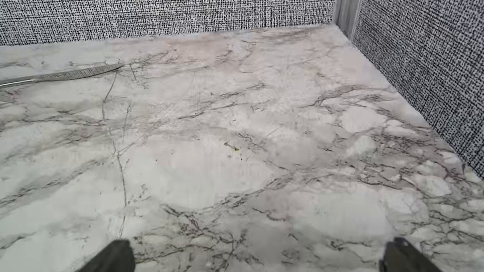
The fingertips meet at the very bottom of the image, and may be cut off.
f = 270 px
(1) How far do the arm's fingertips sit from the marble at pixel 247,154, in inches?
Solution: roughly 7.2 in
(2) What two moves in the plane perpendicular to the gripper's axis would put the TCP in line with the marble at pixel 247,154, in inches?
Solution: left by 0.5 in, then down by 3.1 in
